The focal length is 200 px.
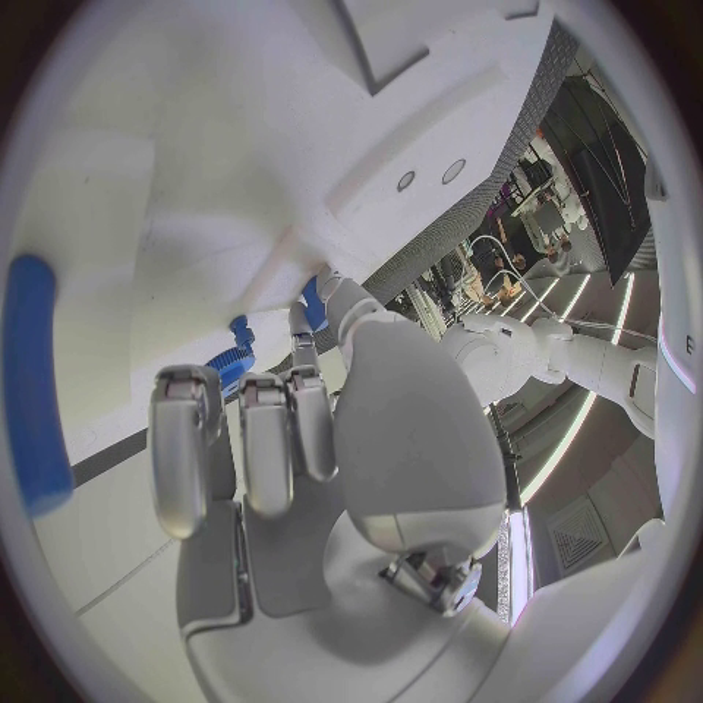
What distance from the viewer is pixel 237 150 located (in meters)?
0.042

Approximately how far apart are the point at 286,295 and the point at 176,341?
8.3 centimetres

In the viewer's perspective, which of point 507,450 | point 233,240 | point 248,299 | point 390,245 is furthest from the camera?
point 507,450

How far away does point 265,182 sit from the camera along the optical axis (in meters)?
0.059

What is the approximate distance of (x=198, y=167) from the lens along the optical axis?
0.125ft

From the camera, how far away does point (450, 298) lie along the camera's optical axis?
68.3 cm

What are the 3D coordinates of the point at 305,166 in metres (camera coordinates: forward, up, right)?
(0.063, 0.057, -0.015)

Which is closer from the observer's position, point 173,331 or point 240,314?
point 173,331

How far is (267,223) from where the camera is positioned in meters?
0.077

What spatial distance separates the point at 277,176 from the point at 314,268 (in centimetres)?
7.8

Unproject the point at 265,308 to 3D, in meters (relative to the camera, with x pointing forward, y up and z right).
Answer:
(0.143, 0.026, -0.061)

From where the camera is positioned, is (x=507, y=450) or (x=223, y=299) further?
(x=507, y=450)

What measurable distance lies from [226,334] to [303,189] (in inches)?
4.06

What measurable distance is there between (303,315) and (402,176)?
4.03 inches

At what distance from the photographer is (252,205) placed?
0.210 ft

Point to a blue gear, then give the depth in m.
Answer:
[230, 365], 0.157 m

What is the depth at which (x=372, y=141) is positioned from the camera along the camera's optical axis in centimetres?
6.7

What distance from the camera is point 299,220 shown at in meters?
0.087
